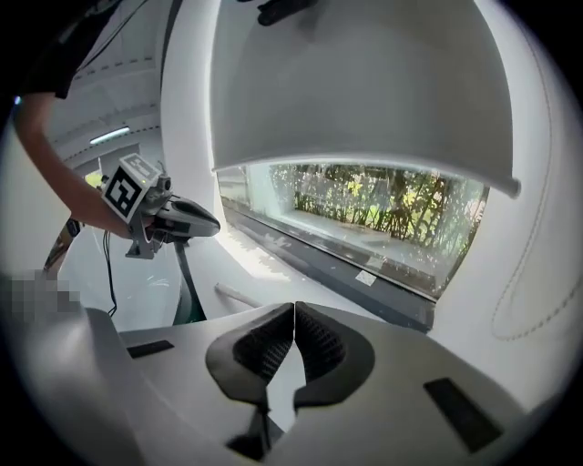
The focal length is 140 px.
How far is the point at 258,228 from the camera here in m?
0.587

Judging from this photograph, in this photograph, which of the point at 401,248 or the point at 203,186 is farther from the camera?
the point at 203,186

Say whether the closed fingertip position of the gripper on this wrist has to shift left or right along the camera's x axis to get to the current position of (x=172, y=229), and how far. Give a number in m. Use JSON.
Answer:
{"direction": "left", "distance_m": 0.175}

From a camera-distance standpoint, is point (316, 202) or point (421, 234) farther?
point (316, 202)

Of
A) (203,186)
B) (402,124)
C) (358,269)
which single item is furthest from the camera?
(203,186)

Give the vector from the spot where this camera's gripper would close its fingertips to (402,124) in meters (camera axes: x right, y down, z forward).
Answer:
(0.134, -0.181, 0.004)

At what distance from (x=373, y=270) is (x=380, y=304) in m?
0.100

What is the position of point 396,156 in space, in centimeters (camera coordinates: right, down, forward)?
(12.7, -9.5, 13.4)

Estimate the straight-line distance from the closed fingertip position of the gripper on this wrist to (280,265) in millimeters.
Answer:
342

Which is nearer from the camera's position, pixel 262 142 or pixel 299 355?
pixel 299 355

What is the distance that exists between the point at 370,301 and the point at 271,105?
1.562 feet

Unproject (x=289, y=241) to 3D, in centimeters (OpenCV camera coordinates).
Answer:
(-1.6, 3.1, 48.1)

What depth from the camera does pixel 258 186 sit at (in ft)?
2.455

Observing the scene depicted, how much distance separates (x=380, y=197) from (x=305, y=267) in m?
0.284

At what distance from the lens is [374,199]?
0.344m

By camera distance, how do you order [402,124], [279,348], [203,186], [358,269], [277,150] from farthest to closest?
[203,186] > [358,269] > [277,150] > [402,124] > [279,348]

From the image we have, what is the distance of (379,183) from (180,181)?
0.737 metres

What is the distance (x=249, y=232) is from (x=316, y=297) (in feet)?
1.347

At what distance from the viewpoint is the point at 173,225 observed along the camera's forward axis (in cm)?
16.6

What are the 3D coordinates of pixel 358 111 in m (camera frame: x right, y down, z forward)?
(0.087, -0.164, 0.139)

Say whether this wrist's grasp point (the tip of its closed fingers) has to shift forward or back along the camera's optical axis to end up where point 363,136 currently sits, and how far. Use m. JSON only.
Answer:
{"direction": "forward", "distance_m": 0.043}

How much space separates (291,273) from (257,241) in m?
0.229

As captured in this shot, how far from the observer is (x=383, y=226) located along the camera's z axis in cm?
34.7

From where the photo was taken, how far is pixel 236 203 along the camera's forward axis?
982mm

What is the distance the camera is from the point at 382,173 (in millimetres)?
309

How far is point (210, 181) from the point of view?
0.572 m

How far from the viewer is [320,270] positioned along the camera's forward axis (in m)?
0.352
